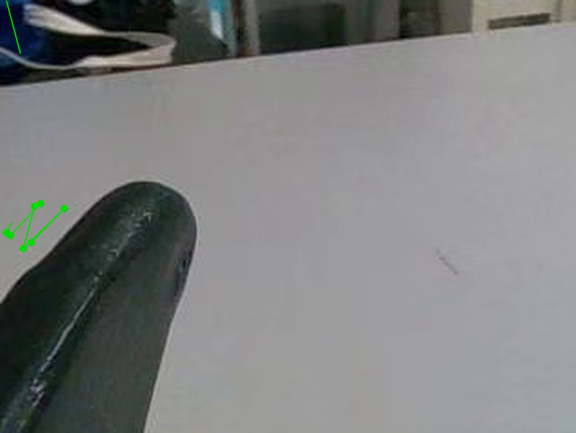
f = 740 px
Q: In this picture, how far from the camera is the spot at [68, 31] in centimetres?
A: 86.2 centimetres.
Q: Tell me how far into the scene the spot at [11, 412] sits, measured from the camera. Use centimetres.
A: 6.3 centimetres.
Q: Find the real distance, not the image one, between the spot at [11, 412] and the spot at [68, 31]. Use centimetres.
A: 86.0 centimetres.
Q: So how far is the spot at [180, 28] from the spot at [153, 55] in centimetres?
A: 22.7 centimetres.
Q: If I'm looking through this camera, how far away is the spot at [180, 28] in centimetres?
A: 102.4 centimetres.
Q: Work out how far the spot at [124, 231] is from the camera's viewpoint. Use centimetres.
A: 8.8 centimetres.
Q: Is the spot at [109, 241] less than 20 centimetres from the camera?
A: Yes.
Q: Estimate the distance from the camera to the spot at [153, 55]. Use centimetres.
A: 81.3 centimetres.
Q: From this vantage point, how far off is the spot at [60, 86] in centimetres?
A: 69.7 centimetres.
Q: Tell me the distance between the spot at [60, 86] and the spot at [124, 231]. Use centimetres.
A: 64.9 centimetres.
